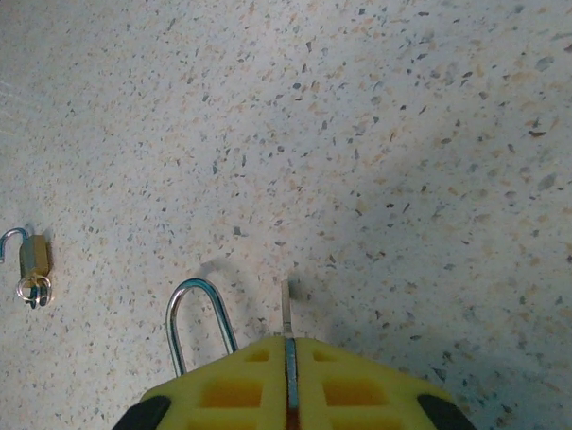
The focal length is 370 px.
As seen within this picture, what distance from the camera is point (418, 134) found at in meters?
0.11

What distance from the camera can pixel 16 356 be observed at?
233mm

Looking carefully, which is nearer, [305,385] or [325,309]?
[305,385]

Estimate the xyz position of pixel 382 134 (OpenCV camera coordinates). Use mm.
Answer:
(30, -25, 115)

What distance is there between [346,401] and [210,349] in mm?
79

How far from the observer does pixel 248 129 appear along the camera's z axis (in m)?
0.15

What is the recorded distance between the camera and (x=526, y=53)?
3.78 inches

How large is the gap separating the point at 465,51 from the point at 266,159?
73 millimetres

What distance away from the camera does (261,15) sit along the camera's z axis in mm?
158

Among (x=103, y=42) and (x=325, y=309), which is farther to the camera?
(x=103, y=42)

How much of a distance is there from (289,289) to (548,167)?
80mm

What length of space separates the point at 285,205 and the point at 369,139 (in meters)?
0.04

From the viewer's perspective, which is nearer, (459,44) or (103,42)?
(459,44)

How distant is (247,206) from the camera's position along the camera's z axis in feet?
0.47

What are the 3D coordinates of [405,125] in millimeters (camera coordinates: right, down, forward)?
(36, -27, 112)

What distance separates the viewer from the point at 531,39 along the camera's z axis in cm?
9.6

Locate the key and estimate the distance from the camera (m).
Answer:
[286,307], 0.115 m

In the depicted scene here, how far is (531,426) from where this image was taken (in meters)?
0.08
